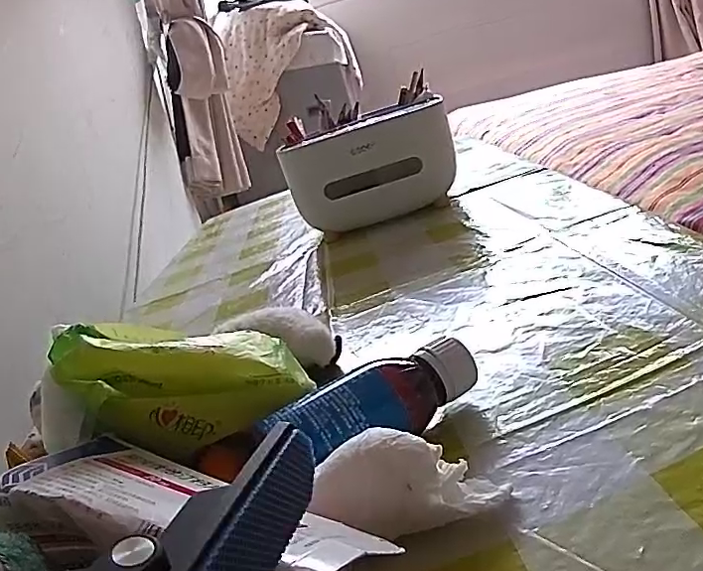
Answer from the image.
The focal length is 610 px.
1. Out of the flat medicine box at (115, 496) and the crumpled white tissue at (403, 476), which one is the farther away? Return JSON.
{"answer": "crumpled white tissue"}
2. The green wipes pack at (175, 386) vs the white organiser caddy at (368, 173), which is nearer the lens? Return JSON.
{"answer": "green wipes pack"}
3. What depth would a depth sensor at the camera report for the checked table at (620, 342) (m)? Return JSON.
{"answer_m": 0.294}
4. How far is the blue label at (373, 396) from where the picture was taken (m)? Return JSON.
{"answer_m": 0.256}
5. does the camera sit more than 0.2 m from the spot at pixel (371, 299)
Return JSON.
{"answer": true}
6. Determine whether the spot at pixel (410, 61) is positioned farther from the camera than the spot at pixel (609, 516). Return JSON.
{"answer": true}
